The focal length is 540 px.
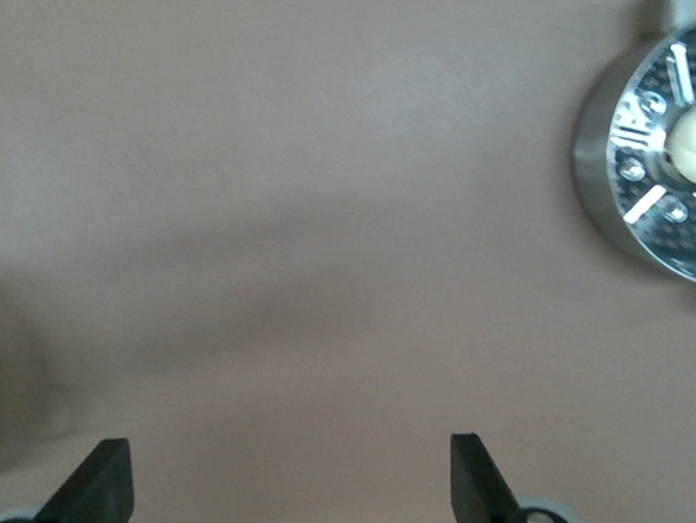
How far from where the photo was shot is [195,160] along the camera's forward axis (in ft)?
1.752

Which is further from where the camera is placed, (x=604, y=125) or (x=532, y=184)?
(x=532, y=184)

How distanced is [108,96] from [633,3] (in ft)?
1.664

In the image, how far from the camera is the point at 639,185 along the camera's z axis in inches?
20.83

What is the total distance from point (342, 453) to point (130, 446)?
0.772 feet

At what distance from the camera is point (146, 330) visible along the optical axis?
0.571 m

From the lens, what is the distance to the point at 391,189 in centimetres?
53.6

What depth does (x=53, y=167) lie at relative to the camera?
538 mm

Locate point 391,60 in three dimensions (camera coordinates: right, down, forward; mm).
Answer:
(41, -191, 512)

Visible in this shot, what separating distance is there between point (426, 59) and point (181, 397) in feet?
1.413

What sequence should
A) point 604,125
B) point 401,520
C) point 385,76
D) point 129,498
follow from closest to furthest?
point 129,498
point 604,125
point 385,76
point 401,520

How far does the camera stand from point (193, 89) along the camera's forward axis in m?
0.520

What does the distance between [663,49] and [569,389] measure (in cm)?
34.1

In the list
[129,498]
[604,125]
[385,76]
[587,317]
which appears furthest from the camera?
[587,317]

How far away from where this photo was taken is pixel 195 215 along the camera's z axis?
545 millimetres

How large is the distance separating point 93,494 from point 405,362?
466 millimetres

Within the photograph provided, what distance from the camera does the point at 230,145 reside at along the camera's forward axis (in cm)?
53.0

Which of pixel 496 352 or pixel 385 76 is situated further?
pixel 496 352

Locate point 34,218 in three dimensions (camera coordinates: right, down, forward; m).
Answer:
(-0.327, -0.045, 0.549)

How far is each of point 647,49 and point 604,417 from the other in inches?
14.31

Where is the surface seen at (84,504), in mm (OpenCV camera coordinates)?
(-58, 54, 119)

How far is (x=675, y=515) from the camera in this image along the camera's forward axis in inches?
23.65
